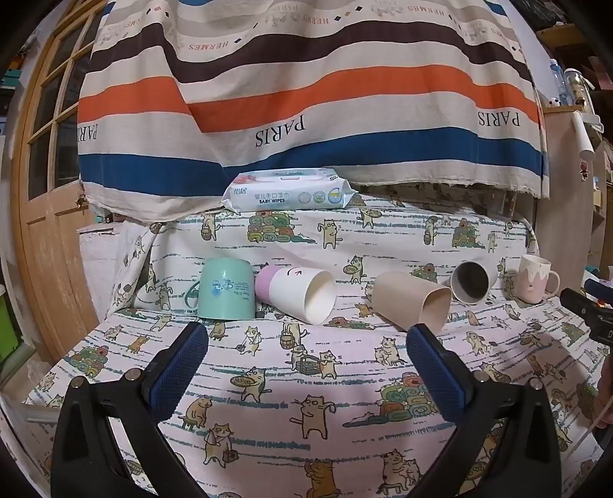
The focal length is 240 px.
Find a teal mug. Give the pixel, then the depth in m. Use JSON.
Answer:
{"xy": [226, 289], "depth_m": 0.313}

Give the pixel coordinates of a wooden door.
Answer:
[49,191]

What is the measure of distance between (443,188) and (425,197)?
0.253 ft

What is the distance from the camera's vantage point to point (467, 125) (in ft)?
1.069

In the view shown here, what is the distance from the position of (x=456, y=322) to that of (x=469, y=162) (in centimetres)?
30.1

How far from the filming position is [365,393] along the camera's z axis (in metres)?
0.200

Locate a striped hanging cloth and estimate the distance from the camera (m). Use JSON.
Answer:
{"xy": [306, 96], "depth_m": 0.390}

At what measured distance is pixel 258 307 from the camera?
37.3cm

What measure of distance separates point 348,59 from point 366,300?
46.6 centimetres

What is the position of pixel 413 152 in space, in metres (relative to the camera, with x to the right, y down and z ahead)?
(0.211, -0.203, 0.398)

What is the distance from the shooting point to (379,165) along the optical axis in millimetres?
424

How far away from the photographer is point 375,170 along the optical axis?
43.2cm

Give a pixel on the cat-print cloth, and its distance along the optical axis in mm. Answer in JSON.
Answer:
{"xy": [306, 383], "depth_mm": 217}

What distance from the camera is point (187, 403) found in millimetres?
176

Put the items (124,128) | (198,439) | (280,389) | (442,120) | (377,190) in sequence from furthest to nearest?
(377,190), (442,120), (124,128), (280,389), (198,439)

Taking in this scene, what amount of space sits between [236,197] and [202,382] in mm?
275

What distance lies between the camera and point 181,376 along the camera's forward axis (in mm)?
75

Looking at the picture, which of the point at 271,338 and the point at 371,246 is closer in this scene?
the point at 271,338

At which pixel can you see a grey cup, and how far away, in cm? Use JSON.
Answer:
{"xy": [471, 282], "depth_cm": 40.0}

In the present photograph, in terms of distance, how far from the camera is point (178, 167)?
1.085 feet

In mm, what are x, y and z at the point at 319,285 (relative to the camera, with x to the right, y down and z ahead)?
(21, 44, 355)

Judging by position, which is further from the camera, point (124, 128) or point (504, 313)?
point (504, 313)

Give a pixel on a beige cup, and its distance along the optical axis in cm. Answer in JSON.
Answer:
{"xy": [412, 303], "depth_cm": 27.0}
